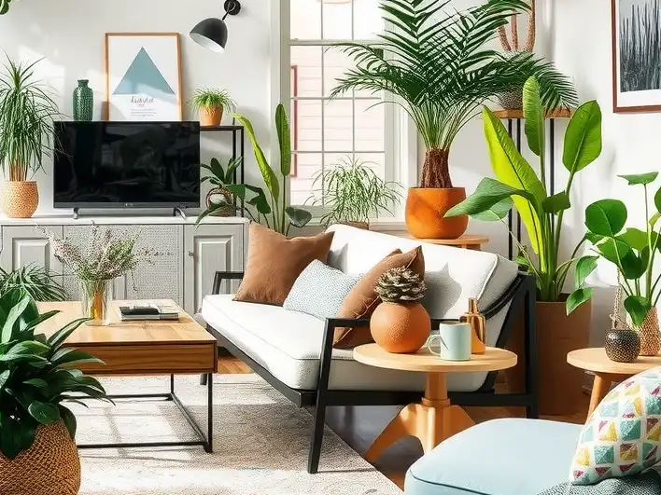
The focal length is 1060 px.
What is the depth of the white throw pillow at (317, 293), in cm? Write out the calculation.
Edge pixels: (283, 307), (361, 274)
Actual span ≈ 36.0 cm
Span in pixels = √((361 − 283)² + (307 − 274)²) = 85 px
Depth = focal length × actual span ÷ span in pixels = 1060 × 36.0 ÷ 85 = 448.9 cm
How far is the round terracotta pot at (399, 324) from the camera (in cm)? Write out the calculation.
Edge pixels: (369, 327), (430, 327)
Actual span ≈ 20.4 cm
Span in pixels = 430 − 369 = 61 px
Depth = focal length × actual span ÷ span in pixels = 1060 × 20.4 ÷ 61 = 354.5 cm
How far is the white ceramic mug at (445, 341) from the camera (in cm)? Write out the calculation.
Edge pixels: (426, 342), (471, 342)
Actual span ≈ 14.7 cm
Span in pixels = 471 − 426 = 45 px
Depth = focal length × actual span ÷ span in pixels = 1060 × 14.7 ÷ 45 = 346.3 cm
